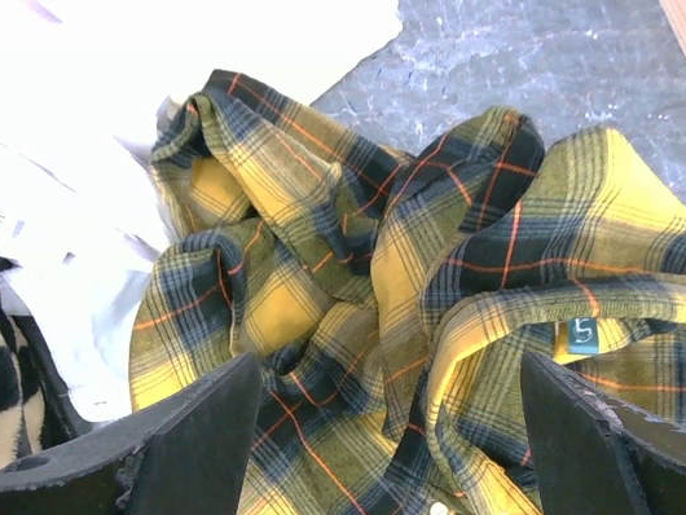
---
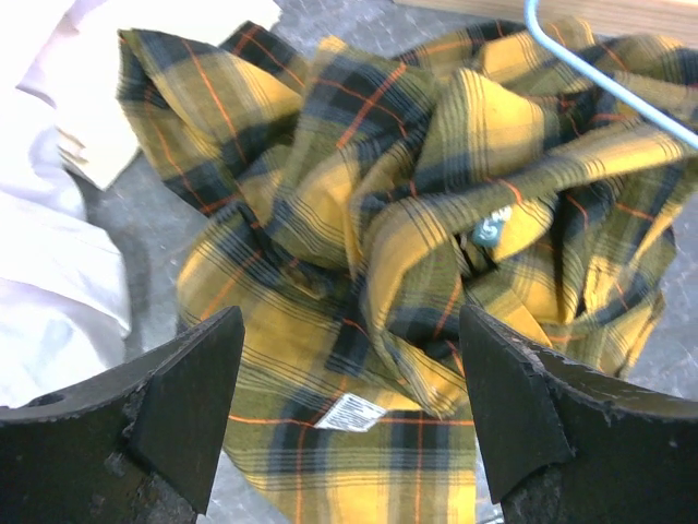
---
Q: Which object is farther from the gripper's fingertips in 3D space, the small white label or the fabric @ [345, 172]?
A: the small white label
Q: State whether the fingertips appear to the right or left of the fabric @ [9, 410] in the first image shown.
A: right
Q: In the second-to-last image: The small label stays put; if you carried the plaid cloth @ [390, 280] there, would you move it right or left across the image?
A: right
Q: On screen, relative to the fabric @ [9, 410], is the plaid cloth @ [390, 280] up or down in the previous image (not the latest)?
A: up
